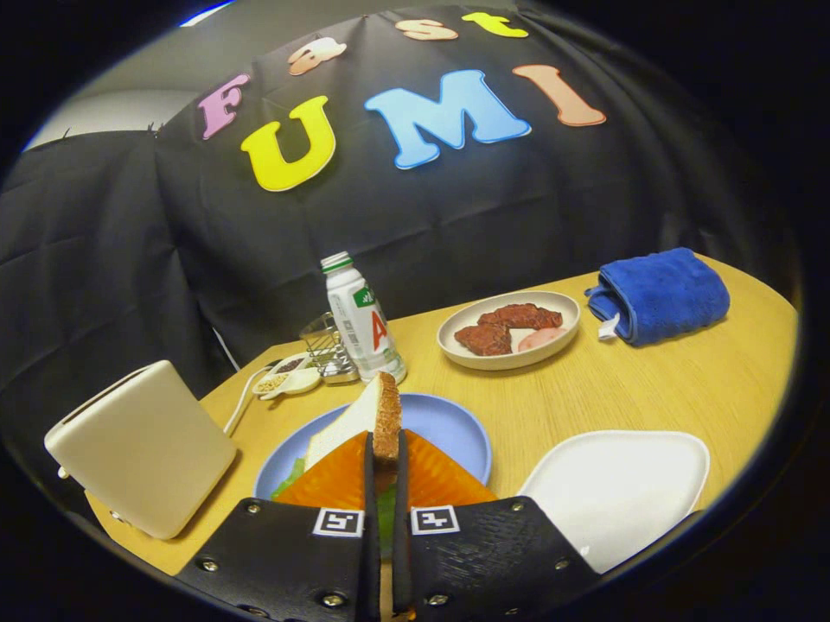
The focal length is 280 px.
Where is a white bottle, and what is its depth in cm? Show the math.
Location: (354, 305)
Edge pixels: (338, 330), (381, 312)
Size in the image = sqrt((381 - 338)**2 + (330 - 312)**2) = 47 px
Physical size ~ 5.9 cm
Depth = focal length * physical size / size in the image = 280 * 5.9 / 47 = 35.1 cm
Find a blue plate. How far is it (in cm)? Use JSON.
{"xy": [434, 415], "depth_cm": 25.3}
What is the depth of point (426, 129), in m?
0.525
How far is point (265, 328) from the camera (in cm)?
89.3
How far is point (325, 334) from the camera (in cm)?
42.1
